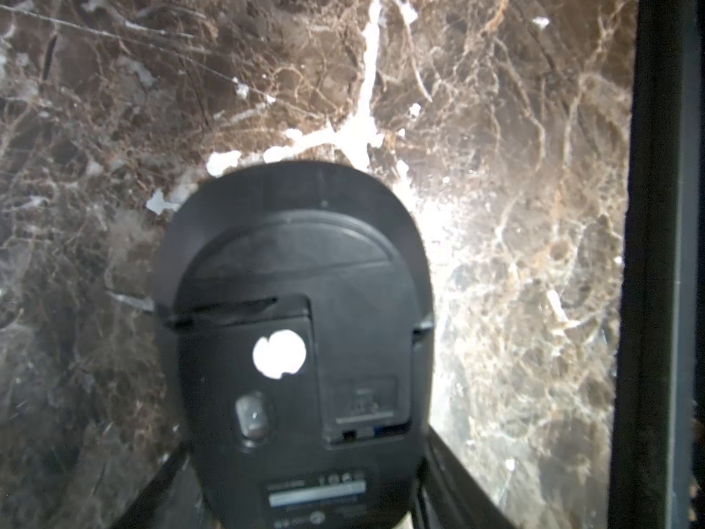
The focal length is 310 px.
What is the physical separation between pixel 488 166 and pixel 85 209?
148 millimetres

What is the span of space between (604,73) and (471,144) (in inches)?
2.87

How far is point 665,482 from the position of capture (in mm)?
127

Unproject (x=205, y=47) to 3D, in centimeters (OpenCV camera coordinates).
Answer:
(-5.6, -7.7, 10.9)

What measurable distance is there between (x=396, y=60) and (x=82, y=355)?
0.151 m

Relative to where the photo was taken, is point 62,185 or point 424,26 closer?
point 62,185

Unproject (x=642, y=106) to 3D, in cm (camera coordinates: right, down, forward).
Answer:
(12.4, -6.4, 14.9)

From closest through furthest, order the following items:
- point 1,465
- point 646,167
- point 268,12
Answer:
1. point 1,465
2. point 268,12
3. point 646,167

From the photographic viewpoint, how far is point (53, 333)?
0.086m

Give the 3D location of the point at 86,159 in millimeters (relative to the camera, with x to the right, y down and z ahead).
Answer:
(-92, -34, 94)

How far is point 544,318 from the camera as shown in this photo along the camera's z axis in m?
0.125

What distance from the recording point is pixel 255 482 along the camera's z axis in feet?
0.218

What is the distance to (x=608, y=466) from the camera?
4.84 inches

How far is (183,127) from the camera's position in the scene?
0.339 feet

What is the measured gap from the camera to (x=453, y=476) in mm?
67

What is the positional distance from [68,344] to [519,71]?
195 mm

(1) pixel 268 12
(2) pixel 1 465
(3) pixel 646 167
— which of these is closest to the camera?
(2) pixel 1 465

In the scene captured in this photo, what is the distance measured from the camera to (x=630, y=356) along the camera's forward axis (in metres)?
0.132

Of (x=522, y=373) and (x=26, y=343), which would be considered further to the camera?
(x=522, y=373)

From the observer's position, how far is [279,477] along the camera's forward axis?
0.067 m

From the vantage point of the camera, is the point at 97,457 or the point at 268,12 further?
the point at 268,12

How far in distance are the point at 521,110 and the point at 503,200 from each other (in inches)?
1.51

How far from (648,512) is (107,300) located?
0.200 meters
